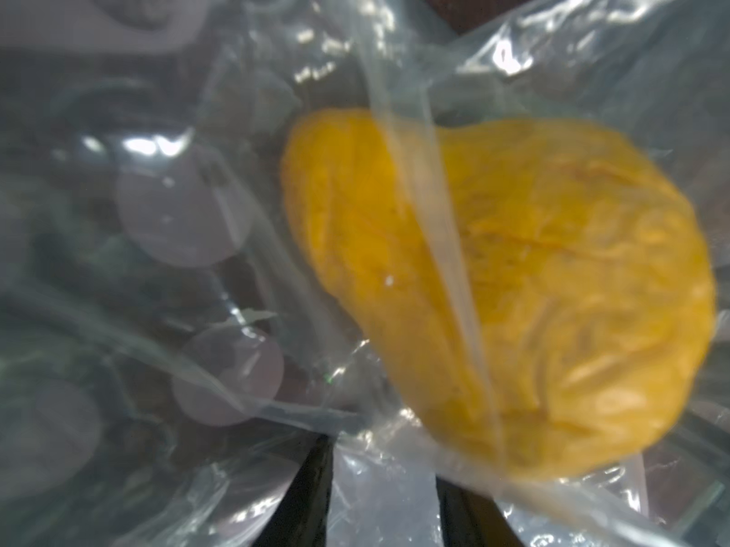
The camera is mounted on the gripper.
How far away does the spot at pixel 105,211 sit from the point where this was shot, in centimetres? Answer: 6.8 centimetres
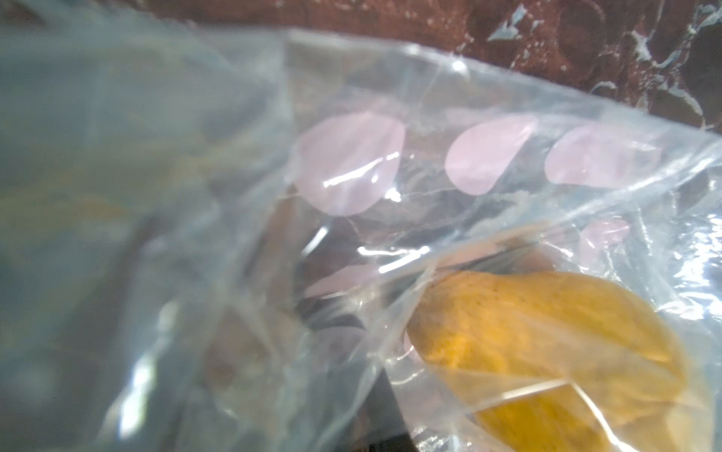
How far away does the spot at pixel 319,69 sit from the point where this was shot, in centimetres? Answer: 6.7 centimetres
